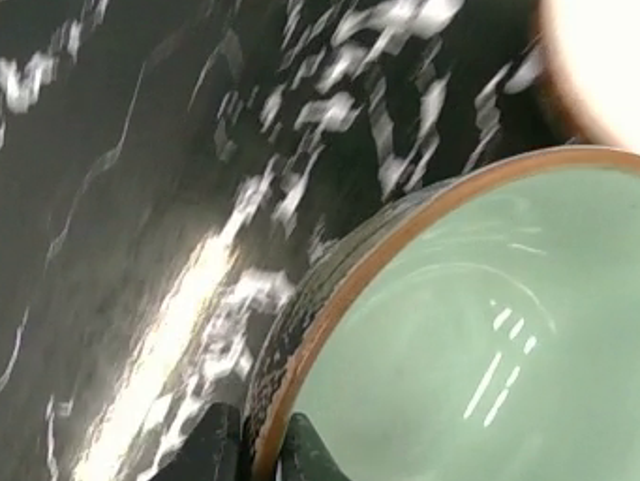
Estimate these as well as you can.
> camera to the spot at pixel (188, 179) distance pls
Answer in cm.
30.7 cm
> Is distance camera to the spot at pixel (387, 235) smaller than 6 cm?
no
> the depth at the spot at pixel (582, 451) (cm)?
18.3 cm
> camera to the spot at pixel (295, 433) distance pls
Answer in cm.
12.2 cm
> As seen in the photo, which lies farther from the camera: the spot at pixel (368, 42) or the spot at pixel (594, 451)?
the spot at pixel (368, 42)
> How far off is the spot at pixel (55, 480) from whoever took this picture (cm)?
29.8 cm
